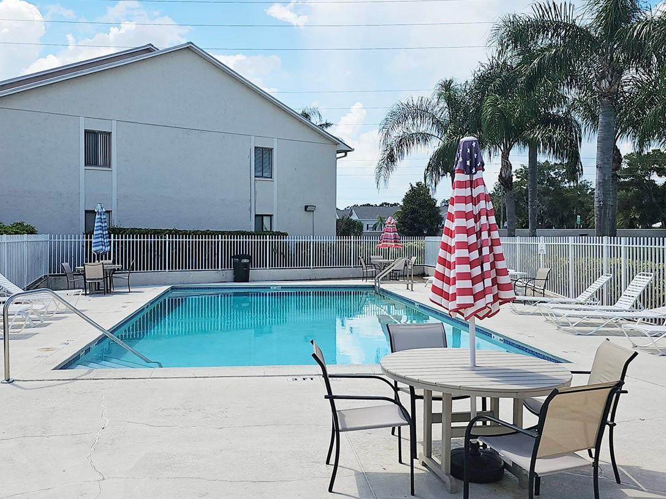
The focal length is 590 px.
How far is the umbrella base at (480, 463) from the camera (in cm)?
403.9
